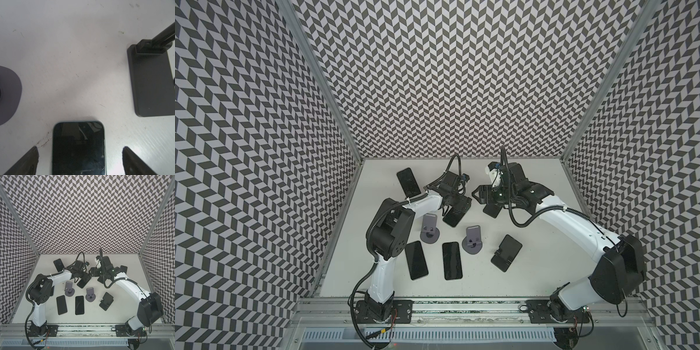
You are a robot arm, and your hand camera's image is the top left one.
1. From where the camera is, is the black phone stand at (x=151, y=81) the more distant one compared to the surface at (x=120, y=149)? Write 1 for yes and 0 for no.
1
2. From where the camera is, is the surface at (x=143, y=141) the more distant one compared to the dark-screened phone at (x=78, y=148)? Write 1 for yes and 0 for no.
1
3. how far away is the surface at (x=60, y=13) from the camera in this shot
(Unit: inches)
6.9 inches or so.
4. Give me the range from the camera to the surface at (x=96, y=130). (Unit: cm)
Its depth is about 13.9 centimeters.
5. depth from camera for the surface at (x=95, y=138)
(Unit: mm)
The depth is 137 millimeters.
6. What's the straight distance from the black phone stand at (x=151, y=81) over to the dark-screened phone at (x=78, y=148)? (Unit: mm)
About 154 millimeters.
